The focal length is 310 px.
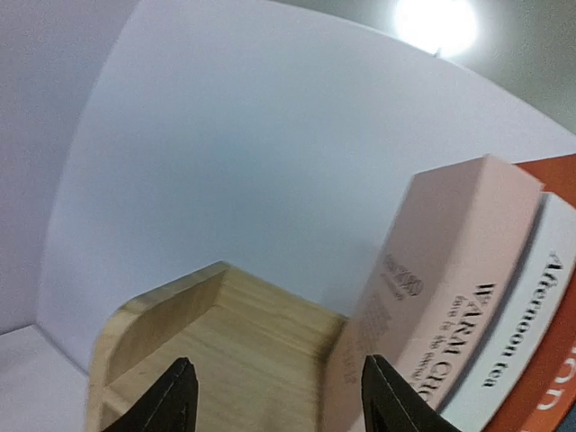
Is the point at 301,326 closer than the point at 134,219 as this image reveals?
Yes

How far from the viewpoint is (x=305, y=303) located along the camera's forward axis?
0.323 m

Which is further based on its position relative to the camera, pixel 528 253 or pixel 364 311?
pixel 364 311

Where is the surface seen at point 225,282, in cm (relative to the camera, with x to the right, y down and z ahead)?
(-6.2, 7.2, 33.2)

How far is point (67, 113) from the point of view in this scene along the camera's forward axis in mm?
534

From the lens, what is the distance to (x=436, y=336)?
0.449 ft

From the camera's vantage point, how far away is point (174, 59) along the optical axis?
1.773ft

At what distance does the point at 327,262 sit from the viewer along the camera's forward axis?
49.7 centimetres

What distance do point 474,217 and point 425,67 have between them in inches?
18.01

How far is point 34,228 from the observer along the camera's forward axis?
561 millimetres

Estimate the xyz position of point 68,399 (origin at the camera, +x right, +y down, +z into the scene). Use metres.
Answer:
(-0.458, 0.393, 0.476)

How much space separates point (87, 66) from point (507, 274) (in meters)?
0.755

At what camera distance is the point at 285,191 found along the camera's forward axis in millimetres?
508

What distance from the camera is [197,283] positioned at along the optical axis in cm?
25.8

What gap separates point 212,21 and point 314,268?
0.517m

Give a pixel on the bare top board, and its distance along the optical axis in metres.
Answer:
(235,342), 0.280 metres

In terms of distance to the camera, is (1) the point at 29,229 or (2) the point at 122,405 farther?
(1) the point at 29,229

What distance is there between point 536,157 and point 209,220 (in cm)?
61.4
